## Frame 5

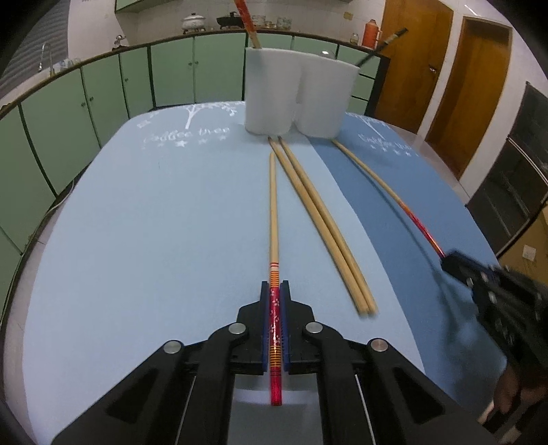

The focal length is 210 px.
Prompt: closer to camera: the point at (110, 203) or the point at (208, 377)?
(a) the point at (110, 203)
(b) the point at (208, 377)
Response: (b)

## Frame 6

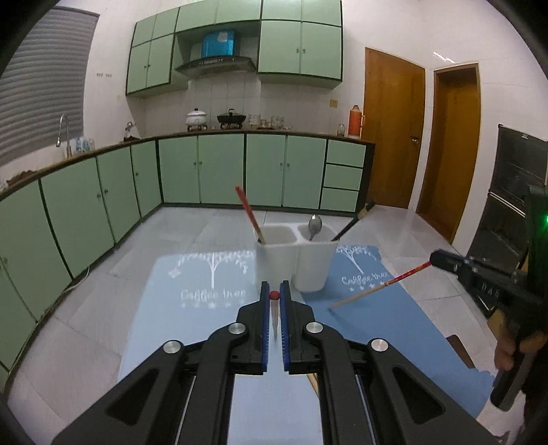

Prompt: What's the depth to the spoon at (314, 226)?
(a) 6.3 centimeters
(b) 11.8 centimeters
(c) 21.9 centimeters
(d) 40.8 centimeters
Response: (d)

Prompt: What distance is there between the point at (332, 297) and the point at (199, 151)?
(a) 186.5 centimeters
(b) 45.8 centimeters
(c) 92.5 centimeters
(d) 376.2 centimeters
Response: (a)

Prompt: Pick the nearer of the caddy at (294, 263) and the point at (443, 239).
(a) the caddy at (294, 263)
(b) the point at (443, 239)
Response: (a)

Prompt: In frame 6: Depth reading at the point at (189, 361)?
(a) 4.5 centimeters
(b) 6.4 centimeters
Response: (b)

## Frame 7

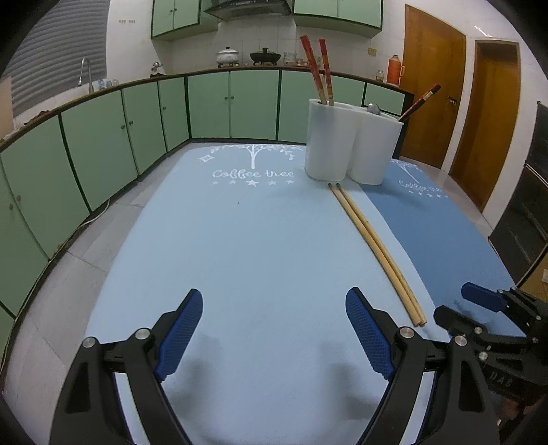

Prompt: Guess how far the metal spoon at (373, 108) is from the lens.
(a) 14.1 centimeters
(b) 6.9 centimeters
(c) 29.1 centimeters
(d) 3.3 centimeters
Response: (c)

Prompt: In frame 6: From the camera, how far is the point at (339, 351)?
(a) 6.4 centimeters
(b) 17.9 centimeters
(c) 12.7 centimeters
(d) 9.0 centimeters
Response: (a)

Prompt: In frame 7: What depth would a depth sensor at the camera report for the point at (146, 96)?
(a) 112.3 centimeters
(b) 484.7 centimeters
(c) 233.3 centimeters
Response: (a)

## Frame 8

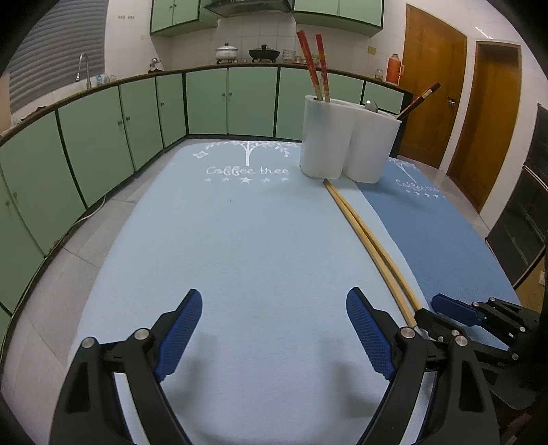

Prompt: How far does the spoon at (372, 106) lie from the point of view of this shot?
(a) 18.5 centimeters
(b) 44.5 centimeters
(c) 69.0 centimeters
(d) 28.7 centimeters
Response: (d)

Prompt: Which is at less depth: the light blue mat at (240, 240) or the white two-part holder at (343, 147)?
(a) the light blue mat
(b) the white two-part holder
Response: (a)

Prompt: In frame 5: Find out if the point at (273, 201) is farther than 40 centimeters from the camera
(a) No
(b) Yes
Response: (a)

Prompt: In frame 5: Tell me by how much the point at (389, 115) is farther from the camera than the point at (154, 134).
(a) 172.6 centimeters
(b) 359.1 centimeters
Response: (a)

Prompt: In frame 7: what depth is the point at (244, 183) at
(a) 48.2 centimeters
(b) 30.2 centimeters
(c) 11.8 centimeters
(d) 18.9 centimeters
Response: (b)

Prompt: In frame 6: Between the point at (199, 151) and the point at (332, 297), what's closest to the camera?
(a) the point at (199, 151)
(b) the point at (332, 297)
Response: (b)

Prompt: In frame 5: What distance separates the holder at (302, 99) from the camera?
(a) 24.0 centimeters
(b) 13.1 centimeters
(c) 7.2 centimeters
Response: (a)

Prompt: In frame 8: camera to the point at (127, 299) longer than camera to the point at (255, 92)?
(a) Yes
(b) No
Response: (b)

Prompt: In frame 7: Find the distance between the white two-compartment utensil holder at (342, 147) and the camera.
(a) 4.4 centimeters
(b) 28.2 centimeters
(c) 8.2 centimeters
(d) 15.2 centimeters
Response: (b)

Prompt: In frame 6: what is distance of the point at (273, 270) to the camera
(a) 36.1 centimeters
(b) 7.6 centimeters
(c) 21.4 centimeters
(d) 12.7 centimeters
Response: (a)

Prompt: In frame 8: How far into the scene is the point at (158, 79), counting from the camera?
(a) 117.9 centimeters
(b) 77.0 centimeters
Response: (a)

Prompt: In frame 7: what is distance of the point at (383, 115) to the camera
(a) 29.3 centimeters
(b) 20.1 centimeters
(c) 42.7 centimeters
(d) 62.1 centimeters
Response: (a)

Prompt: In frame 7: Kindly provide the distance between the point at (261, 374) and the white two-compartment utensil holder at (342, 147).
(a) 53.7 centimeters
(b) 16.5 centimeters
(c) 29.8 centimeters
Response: (c)

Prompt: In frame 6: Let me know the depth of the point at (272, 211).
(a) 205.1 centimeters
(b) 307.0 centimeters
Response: (a)

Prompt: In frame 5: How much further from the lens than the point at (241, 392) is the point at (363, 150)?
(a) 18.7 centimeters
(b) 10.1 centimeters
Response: (a)

